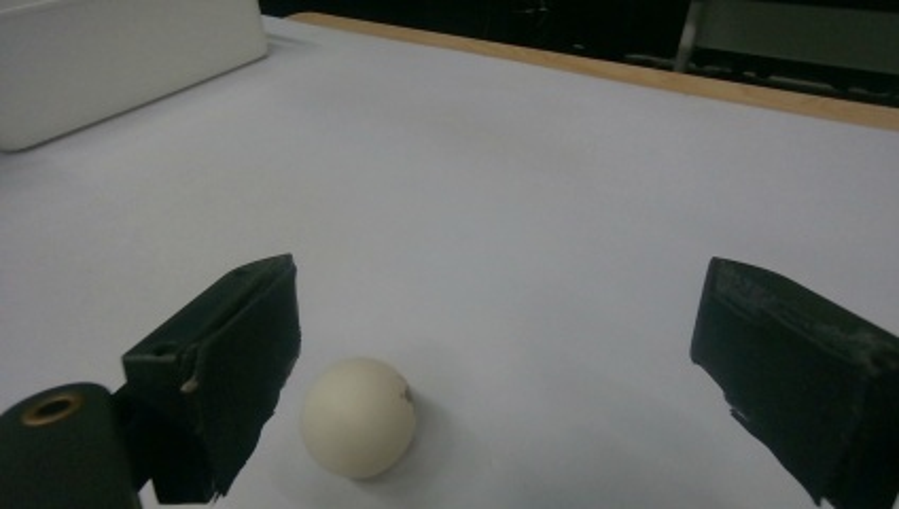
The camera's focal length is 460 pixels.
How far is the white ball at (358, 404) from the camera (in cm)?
15.1
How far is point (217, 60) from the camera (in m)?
0.462
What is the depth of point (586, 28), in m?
1.773
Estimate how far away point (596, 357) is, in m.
0.205
